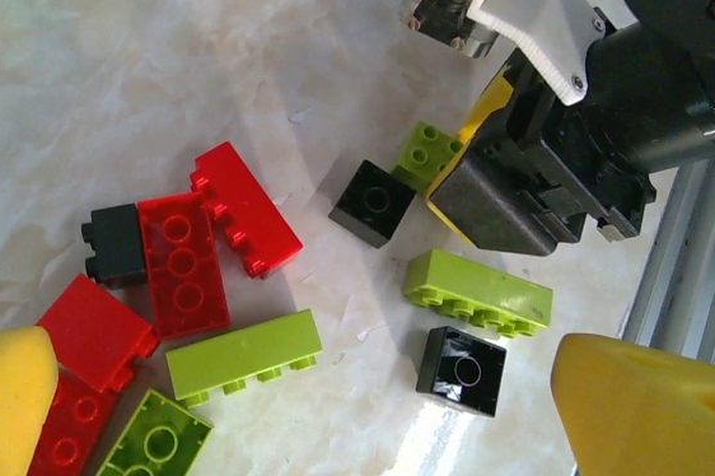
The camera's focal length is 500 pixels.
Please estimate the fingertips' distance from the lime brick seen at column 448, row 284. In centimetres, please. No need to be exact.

The lime brick seen at column 448, row 284 is located 16 cm from the end effector's fingertips.

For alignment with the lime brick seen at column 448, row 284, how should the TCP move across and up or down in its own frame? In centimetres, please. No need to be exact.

To center the lime brick seen at column 448, row 284 on the tool axis, the gripper moves 7 cm to the right and 8 cm down.

